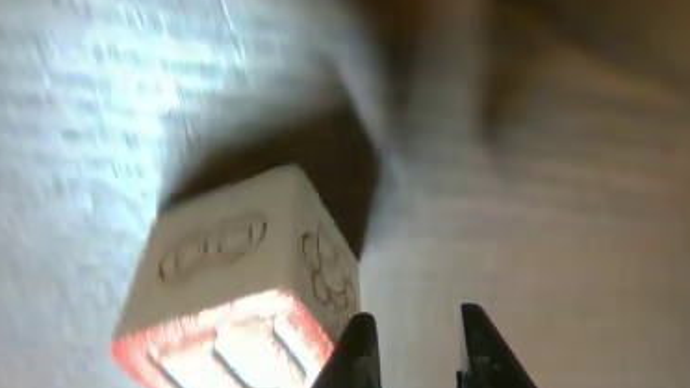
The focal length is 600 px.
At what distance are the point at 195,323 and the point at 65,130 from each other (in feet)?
0.133

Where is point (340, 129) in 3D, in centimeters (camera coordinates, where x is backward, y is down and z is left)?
(-10.7, -1.2, 0.1)

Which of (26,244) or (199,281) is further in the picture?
(26,244)

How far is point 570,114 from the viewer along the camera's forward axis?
10.5 centimetres

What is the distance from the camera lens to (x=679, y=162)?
113mm

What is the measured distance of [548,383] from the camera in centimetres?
15.6

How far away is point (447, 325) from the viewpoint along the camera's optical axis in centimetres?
14.0

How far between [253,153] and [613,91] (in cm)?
6.5

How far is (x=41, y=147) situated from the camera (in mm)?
108

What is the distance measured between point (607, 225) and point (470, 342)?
0.059 meters

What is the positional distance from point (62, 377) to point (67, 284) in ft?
0.101

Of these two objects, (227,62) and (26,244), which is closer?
(227,62)

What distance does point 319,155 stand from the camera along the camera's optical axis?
0.110 m

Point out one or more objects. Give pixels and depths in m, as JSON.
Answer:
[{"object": "red cube", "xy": [238, 297], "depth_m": 0.092}]

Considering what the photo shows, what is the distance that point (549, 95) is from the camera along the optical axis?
0.103 meters

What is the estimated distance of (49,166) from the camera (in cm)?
11.0

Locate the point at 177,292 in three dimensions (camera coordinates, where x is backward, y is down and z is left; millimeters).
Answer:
(-99, 15, 26)
